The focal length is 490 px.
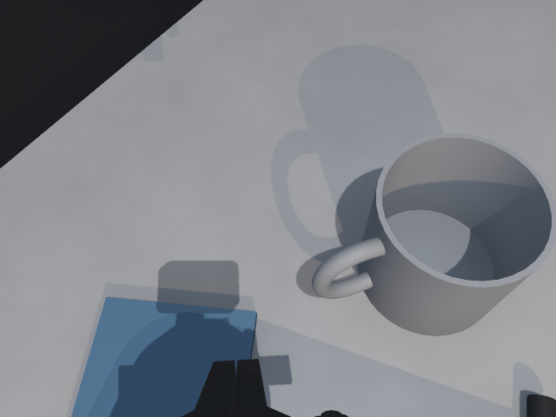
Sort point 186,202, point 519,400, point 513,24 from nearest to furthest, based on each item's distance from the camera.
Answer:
point 519,400
point 186,202
point 513,24

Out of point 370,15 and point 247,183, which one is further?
point 370,15

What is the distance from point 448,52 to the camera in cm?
40.8

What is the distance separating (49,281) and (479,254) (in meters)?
0.279

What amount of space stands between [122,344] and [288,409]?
0.105 metres

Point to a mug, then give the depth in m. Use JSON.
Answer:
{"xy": [451, 230], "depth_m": 0.323}

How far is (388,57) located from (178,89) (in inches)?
6.94

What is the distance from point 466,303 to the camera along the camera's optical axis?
240 mm

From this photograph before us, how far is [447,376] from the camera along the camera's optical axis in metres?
0.281

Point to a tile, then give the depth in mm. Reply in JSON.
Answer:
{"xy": [158, 356], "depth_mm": 284}

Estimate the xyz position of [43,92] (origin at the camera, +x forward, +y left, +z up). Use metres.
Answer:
(0.492, 0.236, 0.117)

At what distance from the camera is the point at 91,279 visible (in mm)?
318

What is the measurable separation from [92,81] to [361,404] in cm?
44.0

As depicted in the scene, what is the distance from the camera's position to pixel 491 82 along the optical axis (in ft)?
1.282

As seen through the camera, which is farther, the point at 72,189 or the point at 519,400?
the point at 72,189

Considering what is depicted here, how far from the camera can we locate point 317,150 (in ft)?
1.191

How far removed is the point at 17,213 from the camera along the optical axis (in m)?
0.345

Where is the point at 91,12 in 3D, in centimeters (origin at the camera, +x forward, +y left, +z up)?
(48.9, 18.7, 19.6)

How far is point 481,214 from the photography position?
304 millimetres
